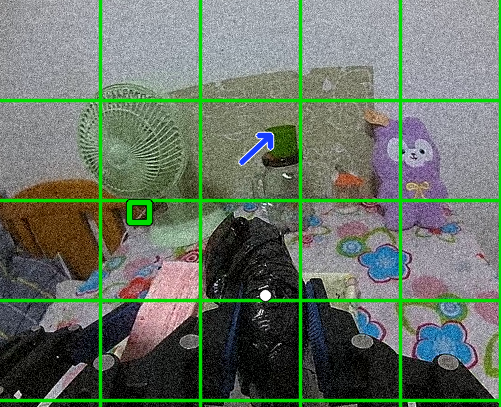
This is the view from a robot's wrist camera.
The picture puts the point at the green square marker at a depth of 28.1 inches.
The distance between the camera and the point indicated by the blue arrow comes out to 18.2 inches.
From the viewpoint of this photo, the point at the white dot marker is 3.9 inches away.
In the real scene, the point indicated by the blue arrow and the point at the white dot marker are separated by 15.5 inches, point to point.
